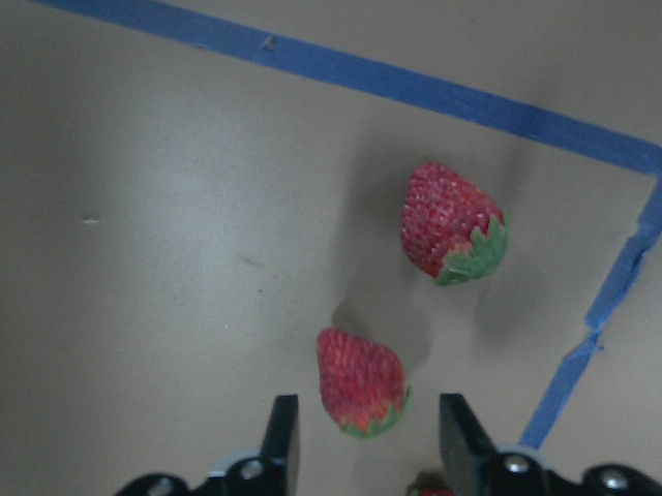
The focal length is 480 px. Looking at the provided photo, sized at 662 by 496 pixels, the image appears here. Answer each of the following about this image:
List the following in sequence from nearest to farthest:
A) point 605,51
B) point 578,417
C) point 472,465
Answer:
point 472,465 → point 605,51 → point 578,417

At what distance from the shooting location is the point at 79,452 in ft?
0.697

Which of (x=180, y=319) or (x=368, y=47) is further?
(x=180, y=319)

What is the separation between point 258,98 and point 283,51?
1.7cm

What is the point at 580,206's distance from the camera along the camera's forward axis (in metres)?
0.160

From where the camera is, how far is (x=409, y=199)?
0.492ft

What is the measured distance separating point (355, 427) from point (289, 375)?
40 mm

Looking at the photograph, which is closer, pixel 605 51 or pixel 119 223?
pixel 605 51

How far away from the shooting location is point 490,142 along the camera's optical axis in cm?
15.5

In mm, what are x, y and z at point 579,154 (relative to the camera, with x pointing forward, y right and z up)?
(154, 79, 31)

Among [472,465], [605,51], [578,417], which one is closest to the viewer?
[472,465]

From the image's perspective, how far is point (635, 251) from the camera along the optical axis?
0.540 ft

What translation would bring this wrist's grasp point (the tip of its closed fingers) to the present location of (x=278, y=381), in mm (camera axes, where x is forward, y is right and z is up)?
(32, -34, 5)

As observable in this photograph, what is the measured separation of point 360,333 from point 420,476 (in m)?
0.075

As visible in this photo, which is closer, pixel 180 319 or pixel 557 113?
pixel 557 113

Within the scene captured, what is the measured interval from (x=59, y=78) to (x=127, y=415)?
135 mm

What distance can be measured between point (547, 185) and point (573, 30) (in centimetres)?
4.7

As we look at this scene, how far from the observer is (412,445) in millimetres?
200

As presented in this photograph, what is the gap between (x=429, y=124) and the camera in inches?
6.05

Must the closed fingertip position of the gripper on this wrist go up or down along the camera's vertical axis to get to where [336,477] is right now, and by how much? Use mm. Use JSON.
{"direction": "down", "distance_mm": 42}

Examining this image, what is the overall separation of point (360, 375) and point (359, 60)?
10.2cm

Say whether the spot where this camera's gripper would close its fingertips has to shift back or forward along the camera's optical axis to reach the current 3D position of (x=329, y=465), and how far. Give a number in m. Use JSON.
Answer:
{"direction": "forward", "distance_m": 0.046}

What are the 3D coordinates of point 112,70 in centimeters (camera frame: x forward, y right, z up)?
(15.3, -7.0, 5.7)

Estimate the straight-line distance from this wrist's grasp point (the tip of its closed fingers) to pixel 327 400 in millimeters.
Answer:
16

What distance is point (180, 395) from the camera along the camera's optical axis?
198mm

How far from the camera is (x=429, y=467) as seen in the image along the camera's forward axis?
204 millimetres

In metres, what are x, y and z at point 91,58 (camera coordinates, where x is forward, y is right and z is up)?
(0.152, -0.077, 0.061)
